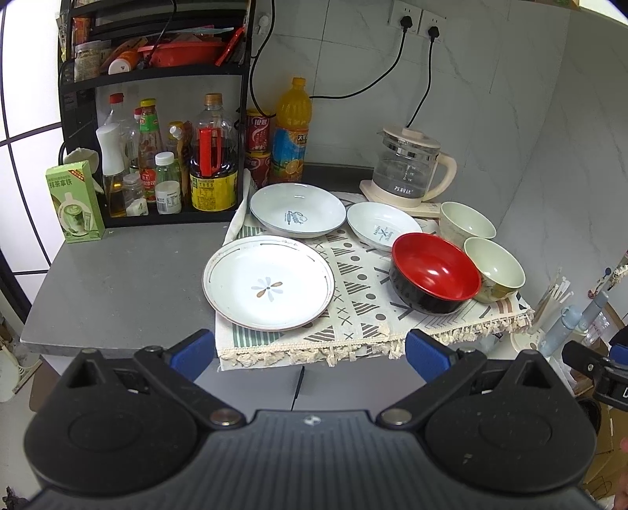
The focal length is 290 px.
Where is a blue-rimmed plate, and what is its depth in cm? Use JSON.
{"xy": [298, 211], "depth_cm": 64.9}
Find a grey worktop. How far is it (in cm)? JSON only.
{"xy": [118, 283], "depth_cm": 42.2}
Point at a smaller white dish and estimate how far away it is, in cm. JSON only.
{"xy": [383, 226], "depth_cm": 65.5}
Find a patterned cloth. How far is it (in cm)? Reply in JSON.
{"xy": [353, 290], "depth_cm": 49.1}
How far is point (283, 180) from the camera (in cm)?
69.4
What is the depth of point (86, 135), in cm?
50.3
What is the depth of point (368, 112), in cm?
70.9
